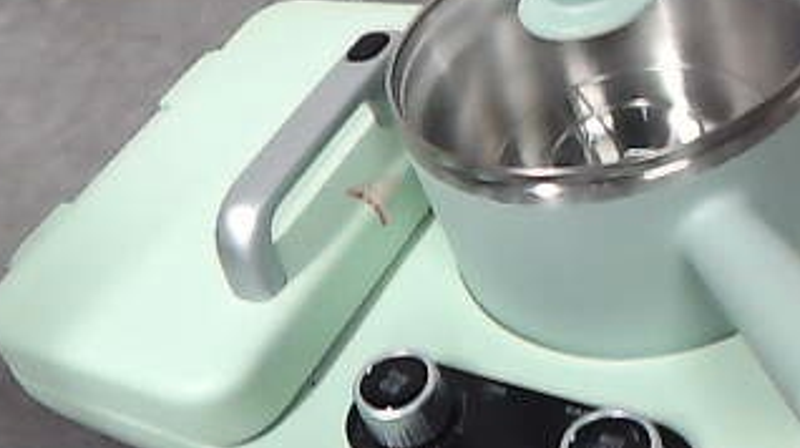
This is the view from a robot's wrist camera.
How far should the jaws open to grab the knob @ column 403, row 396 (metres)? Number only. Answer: 0.033
